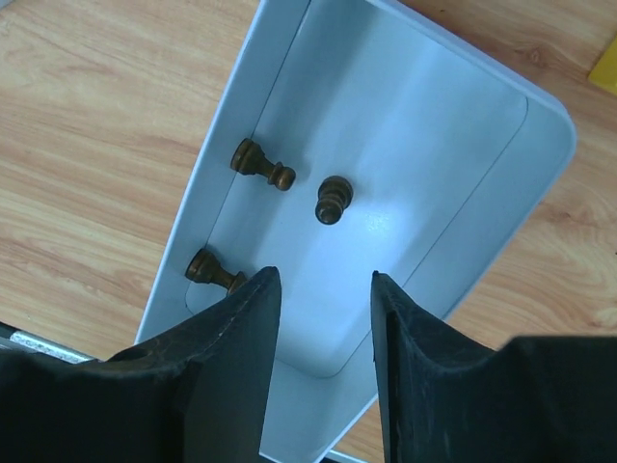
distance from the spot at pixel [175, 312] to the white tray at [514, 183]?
0.175m.
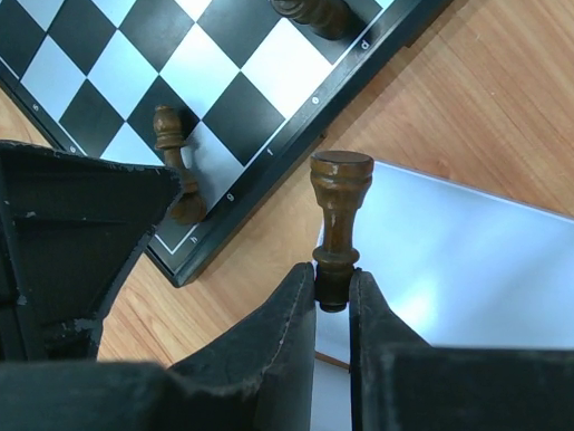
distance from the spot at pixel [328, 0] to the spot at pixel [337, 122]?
0.062m.
